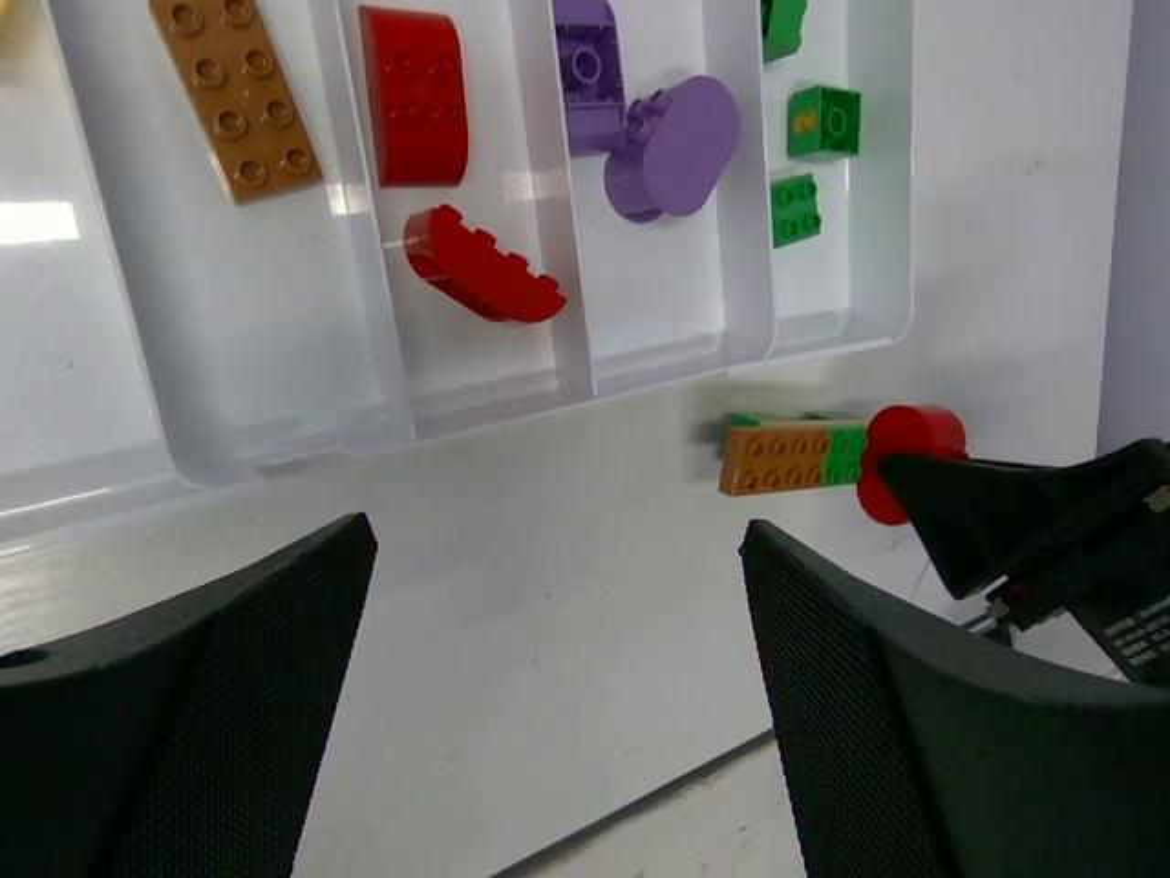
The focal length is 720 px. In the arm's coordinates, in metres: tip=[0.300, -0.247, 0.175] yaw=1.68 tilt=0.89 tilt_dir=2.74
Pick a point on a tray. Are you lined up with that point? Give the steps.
Tray: at (236, 357)
Going straight down, the gripper lands at: (376, 445)
Error right in the image ≈ -0.045 m
Error up in the image ≈ 0.032 m
Image right, in the arm's axes = (cos(yaw), sin(yaw)) = (cos(1.68), sin(1.68)) = (-0.109, 0.994)
Image up, in the arm's axes = (-sin(yaw), cos(yaw)) = (-0.994, -0.109)
Move = error right · image right + error up · image up = -0.045 · (-0.109, 0.994) + 0.032 · (-0.994, -0.109) = (-0.027, -0.048) m
Goal = tip + move = (0.300, -0.247) + (-0.027, -0.048) = (0.273, -0.295) m
Length of the move = √((-0.027)² + (-0.048)²) = 0.055 m
Lined up (within 0.02 m)? 0.055 ≥ 0.02, so no
